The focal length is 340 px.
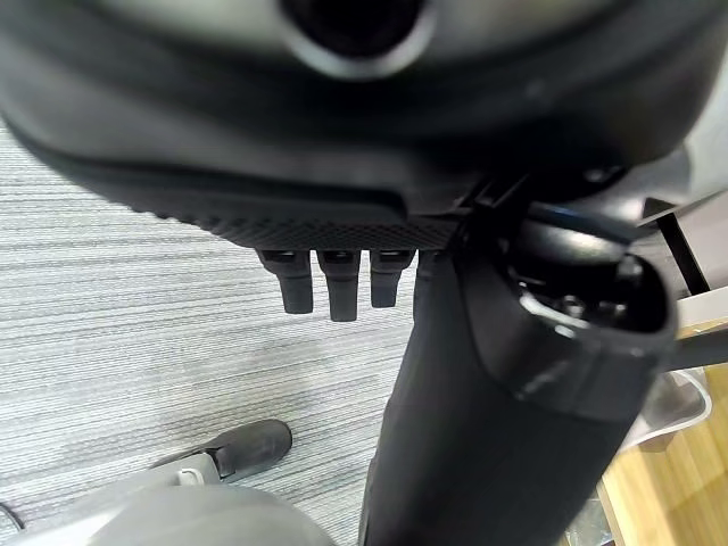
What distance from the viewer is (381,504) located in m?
0.080

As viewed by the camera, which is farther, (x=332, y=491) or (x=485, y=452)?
(x=332, y=491)

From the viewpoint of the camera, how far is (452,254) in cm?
6.6

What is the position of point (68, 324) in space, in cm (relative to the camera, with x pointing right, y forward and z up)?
(-41.1, 45.4, -5.0)

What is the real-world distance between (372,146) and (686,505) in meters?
0.555

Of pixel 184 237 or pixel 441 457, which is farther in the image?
pixel 184 237

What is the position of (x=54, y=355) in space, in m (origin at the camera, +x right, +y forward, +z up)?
(-0.420, 0.441, -0.089)

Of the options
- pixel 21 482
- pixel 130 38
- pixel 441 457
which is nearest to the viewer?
pixel 130 38

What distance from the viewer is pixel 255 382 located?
0.510 metres

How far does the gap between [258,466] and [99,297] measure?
1.040 feet

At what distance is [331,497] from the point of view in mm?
508

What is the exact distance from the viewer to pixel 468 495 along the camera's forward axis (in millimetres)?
64

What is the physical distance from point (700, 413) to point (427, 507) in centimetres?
46.3

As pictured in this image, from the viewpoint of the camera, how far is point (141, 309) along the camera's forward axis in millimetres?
485

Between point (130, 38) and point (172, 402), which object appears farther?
point (172, 402)

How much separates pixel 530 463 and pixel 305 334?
51.6 cm

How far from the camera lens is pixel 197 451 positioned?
17.39 inches

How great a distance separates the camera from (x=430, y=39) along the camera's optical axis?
4.0 cm

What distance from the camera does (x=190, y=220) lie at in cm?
7.1

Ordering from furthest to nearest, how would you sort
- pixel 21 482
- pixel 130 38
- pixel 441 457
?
pixel 21 482 > pixel 441 457 > pixel 130 38

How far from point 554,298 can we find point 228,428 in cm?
52.8

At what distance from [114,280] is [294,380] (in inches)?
11.35

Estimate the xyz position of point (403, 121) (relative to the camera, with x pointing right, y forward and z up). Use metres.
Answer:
(0.003, 0.047, 0.023)
